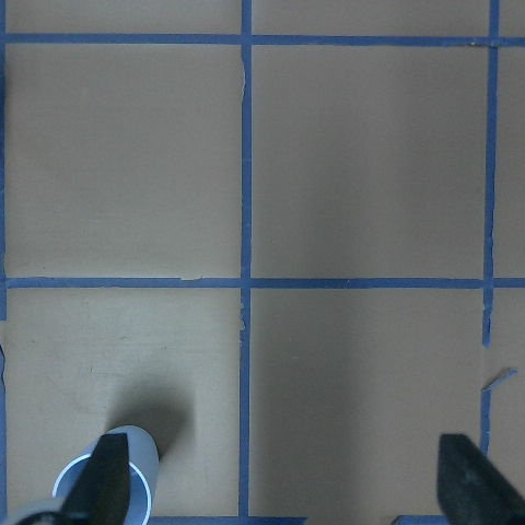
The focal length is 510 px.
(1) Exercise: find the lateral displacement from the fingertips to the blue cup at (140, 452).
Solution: 102 mm left, more or less.
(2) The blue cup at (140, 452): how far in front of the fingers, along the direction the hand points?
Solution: Roughly 280 mm.
